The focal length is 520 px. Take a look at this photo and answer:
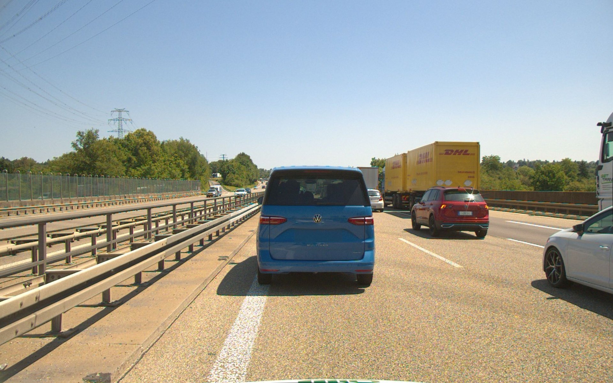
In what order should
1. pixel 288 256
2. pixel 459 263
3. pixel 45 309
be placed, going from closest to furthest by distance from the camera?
pixel 45 309, pixel 288 256, pixel 459 263

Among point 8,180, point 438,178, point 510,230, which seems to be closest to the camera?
point 510,230

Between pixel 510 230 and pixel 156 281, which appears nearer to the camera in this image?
pixel 156 281

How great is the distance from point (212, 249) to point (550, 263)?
733cm

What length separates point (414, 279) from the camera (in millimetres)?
9011

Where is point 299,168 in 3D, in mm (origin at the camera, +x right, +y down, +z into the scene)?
(-172, -287, 7652)

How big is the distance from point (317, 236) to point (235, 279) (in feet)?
6.31

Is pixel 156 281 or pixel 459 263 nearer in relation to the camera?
pixel 156 281

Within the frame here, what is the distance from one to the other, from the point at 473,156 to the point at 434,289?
22.0 metres

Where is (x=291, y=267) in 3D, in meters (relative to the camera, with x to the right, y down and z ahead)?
(-0.30, 1.12, 7.62)

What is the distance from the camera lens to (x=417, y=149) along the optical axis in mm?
32920

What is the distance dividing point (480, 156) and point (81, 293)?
1046 inches

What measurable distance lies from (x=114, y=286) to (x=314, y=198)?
3430 mm

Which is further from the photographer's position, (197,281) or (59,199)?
(59,199)

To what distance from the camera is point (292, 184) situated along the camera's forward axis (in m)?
8.92

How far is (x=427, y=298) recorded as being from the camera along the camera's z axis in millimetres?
7375

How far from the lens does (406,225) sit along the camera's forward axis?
21.7 m

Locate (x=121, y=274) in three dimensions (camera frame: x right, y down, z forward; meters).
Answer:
(-2.15, 0.92, 5.84)

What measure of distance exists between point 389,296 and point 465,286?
1594mm

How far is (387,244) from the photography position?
47.1 ft

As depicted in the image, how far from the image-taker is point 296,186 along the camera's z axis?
29.3ft

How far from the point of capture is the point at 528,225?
74.6ft

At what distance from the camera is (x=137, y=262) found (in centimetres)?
664
